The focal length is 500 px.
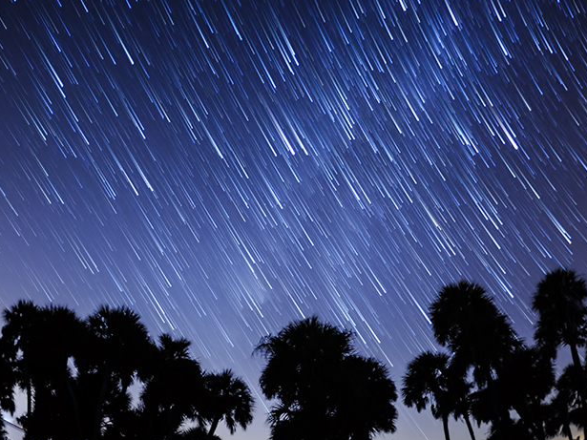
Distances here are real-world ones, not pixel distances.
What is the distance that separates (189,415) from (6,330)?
13.2 metres

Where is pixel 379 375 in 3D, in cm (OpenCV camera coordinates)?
(474, 860, 2721)

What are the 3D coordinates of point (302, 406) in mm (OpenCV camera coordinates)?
(367, 7768, 20787)

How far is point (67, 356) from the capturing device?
28391 mm

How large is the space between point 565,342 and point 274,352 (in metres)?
17.5

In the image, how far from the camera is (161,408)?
97.9ft

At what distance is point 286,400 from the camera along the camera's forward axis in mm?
21250

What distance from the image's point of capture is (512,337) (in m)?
25.8

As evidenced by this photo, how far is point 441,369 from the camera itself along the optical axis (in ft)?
101

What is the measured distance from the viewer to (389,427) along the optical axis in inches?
1059

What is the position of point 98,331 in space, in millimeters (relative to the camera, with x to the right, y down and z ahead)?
(-10605, 6152, 28363)

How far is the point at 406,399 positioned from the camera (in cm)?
3138

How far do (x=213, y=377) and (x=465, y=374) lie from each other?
48.6ft

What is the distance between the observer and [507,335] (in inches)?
1012

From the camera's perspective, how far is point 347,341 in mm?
22474
